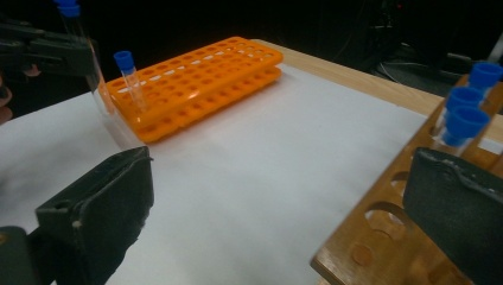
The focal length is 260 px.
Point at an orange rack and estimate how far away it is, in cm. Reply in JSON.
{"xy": [192, 84], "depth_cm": 33.9}
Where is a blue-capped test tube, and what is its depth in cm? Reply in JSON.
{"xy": [122, 56], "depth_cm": 26.0}
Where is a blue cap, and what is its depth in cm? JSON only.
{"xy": [466, 121], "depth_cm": 13.4}
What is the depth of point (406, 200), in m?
0.084
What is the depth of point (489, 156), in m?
0.252
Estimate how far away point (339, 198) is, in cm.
24.6
